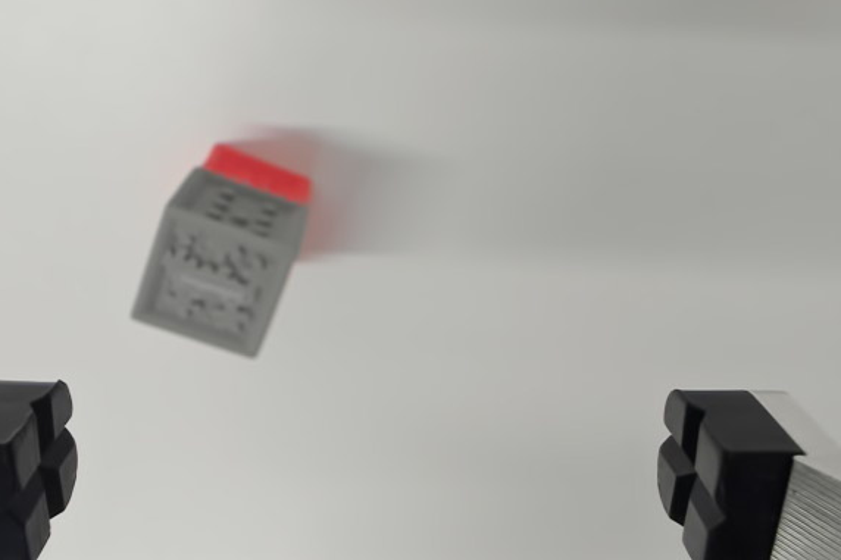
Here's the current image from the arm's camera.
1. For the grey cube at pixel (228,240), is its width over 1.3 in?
Yep.
